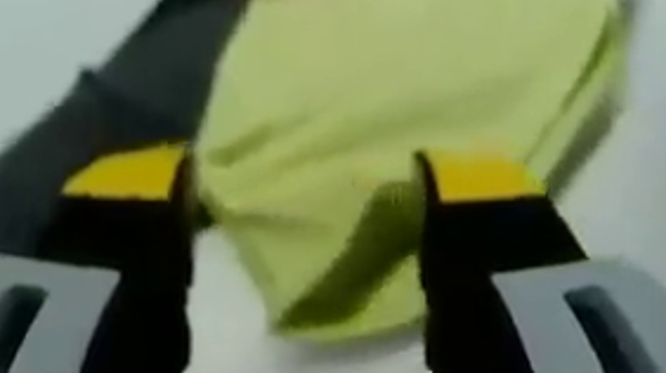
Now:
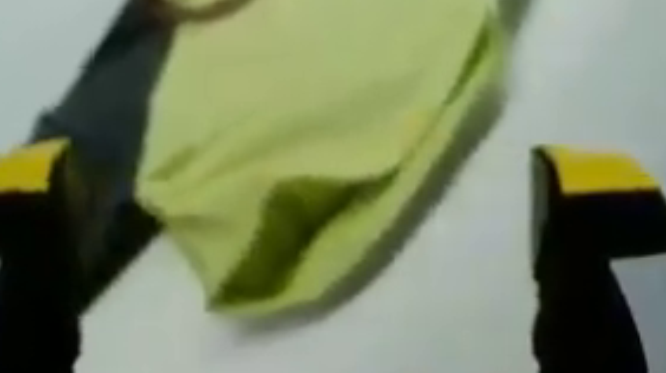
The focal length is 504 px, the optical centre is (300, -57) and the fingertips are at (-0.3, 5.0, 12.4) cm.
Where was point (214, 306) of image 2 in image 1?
[279, 327]
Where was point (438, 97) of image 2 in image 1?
[554, 100]
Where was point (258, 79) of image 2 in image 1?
[346, 58]
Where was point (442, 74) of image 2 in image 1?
[558, 75]
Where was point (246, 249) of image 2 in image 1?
[335, 258]
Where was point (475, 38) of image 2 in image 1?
[595, 41]
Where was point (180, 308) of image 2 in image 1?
[236, 325]
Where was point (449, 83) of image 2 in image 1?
[566, 86]
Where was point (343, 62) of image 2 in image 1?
[444, 51]
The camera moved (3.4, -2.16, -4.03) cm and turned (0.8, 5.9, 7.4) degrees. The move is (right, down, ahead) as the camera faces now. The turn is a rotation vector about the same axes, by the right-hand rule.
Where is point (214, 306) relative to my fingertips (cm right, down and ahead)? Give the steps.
Match in image 1: (279, 327)
Lens distortion: too large to triangulate
Depth by eye: about 18.1 cm
Right of the camera: about -3.9 cm
Down from the camera: about 16.3 cm
From the fingertips = (right, down, depth) - fingertips = (-3.9, 16.3, 18.1) - (-0.3, 5.0, 12.4) = (-3.6, 11.3, 5.7) cm
Would closing now pinch that exact spot? no
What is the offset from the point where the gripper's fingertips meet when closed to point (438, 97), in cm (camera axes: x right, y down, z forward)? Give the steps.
Match in image 1: (554, 100)
Lens distortion: too large to triangulate
Depth by eye: about 26.7 cm
Right of the camera: about 7.8 cm
Down from the camera: about 8.7 cm
From the fingertips = (right, down, depth) - fingertips = (7.8, 8.7, 26.7) - (-0.3, 5.0, 12.4) = (8.1, 3.7, 14.3) cm
Would closing now pinch that exact spot? no
